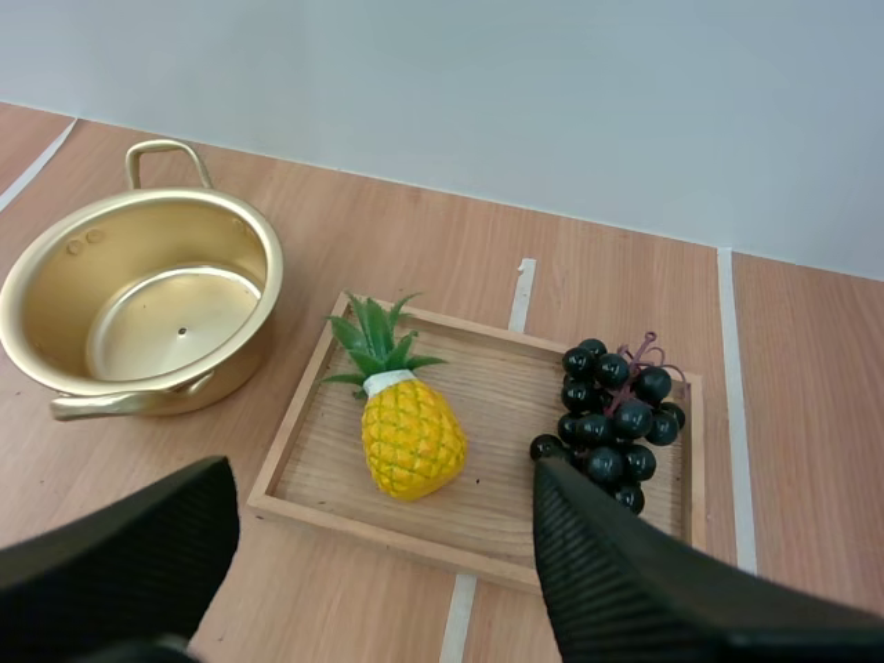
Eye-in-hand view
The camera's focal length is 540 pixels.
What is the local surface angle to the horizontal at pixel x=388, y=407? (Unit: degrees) 26
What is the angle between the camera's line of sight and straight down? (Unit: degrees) 33
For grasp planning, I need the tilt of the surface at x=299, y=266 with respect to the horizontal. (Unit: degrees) 0
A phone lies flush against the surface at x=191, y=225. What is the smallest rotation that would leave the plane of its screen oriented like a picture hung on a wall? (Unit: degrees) 2
